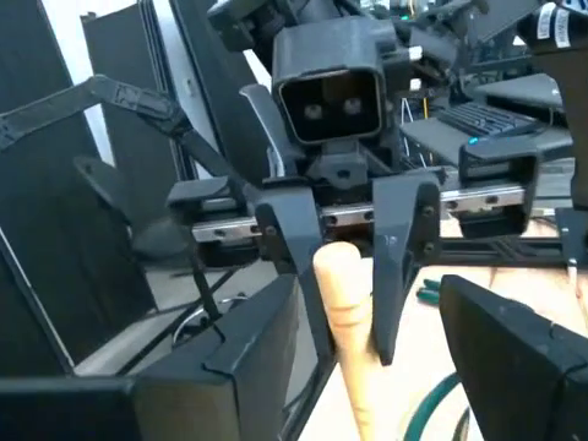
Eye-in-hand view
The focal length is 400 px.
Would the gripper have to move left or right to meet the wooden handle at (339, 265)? left
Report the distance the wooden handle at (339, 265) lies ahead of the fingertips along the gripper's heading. roughly 0.030 meters
